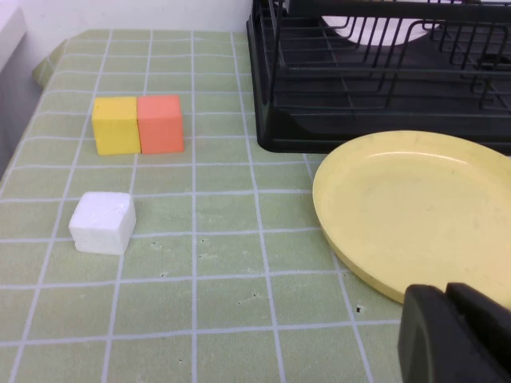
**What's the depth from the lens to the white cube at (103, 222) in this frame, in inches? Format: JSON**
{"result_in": 12.7}

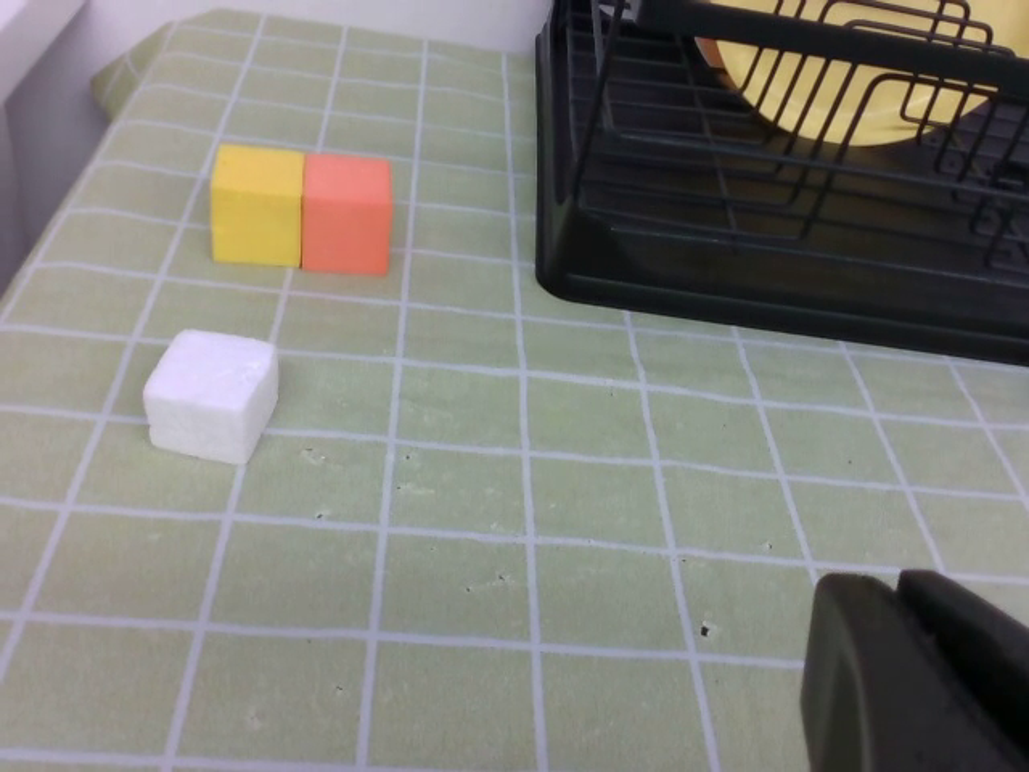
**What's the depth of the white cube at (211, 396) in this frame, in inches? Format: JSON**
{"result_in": 12.5}

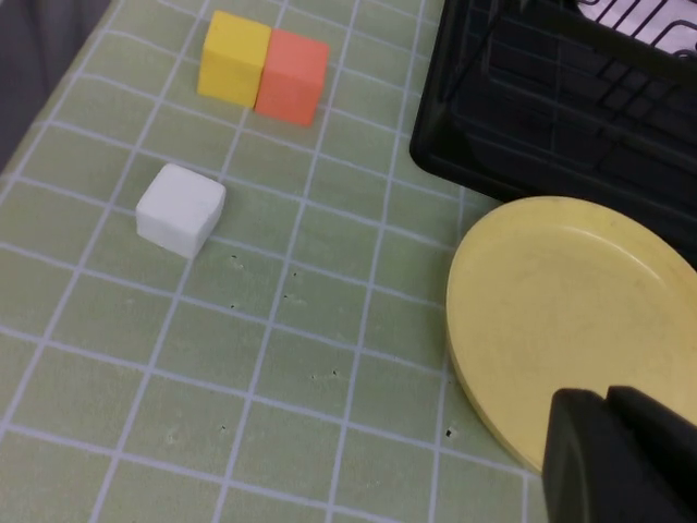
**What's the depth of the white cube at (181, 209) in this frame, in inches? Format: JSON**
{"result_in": 13.2}

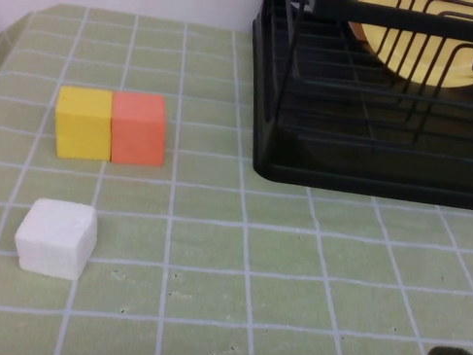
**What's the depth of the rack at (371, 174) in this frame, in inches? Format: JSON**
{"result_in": 16.8}

